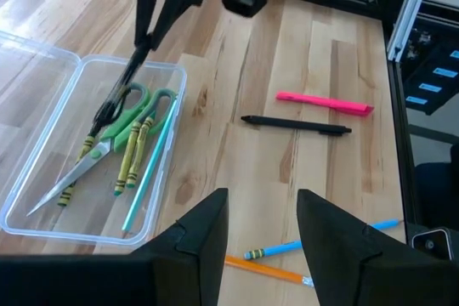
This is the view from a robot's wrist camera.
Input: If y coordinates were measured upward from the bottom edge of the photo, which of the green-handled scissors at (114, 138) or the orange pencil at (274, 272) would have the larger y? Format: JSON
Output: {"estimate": "the green-handled scissors"}
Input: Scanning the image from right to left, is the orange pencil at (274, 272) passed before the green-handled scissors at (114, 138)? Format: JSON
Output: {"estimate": "yes"}
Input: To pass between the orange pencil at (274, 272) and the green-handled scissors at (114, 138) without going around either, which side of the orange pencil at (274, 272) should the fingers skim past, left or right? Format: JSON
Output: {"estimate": "left"}
